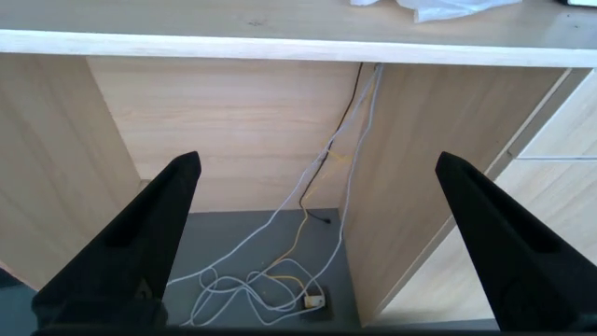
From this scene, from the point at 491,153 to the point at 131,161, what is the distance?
3.260ft

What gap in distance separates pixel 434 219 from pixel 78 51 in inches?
23.22

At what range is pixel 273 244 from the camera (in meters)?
1.207

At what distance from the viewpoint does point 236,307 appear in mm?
1065

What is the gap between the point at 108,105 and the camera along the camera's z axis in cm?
87.2

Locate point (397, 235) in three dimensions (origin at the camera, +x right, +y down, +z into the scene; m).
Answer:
(0.239, 0.138, 0.767)

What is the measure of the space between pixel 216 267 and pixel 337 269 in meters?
0.439

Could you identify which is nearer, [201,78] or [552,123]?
[552,123]

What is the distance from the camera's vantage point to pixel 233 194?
47.49 inches

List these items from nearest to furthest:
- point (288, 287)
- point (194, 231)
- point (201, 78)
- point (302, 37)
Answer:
point (302, 37)
point (201, 78)
point (288, 287)
point (194, 231)

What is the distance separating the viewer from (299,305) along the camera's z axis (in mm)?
1080

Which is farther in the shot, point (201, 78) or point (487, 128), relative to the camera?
point (201, 78)

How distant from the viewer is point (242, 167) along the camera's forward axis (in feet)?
3.600

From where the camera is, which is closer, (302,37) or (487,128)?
(302,37)

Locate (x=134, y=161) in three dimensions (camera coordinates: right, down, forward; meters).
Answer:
(-0.544, -0.060, 1.034)

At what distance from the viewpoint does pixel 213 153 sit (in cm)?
104.0

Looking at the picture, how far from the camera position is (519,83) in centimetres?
40.1

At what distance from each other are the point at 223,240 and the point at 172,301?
10.49 inches

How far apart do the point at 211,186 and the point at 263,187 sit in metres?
0.192

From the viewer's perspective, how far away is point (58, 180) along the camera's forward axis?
2.205 ft

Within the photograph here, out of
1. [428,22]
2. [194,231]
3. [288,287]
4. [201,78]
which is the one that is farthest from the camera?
[194,231]

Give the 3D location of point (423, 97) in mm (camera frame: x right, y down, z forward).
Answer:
(249, -163, 628)

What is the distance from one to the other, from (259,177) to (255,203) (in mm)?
149
